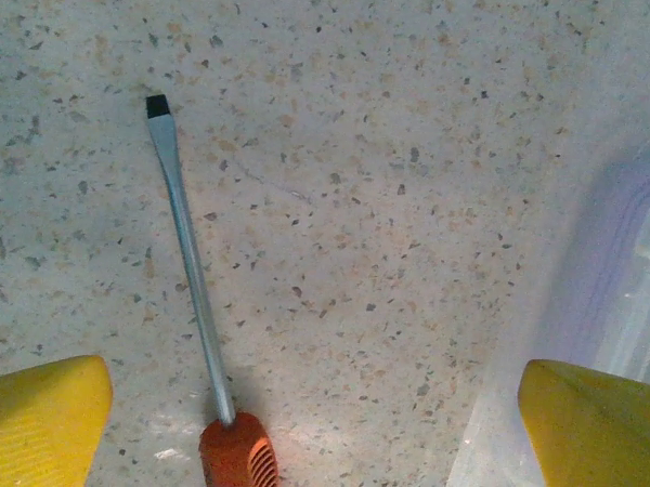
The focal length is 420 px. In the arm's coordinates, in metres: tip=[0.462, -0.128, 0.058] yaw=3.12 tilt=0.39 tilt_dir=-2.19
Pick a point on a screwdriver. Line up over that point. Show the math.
Screwdriver: at (236, 451)
Spot straight below the gripper: (283, 313)
Error right in the image ≈ -0.016 m
Error up in the image ≈ -0.035 m
Image right, in the arm's axes = (cos(yaw), sin(yaw)) = (cos(3.12), sin(3.12)) = (-1.000, 0.022)
Image up, in the arm's axes = (-sin(yaw), cos(yaw)) = (-0.022, -1.000)
Move = error right × image right + error up × image up = -0.016 × (-1.000, 0.022) + (-0.035) × (-0.022, -1.000) = (0.017, 0.035) m
Goal = tip + move = (0.462, -0.128) + (0.017, 0.035) = (0.479, -0.093) m
Distance to move = √(0.017² + 0.035²) = 0.039 m
Lined up already (within 0.02 m)? 0.039 ≥ 0.02, so no
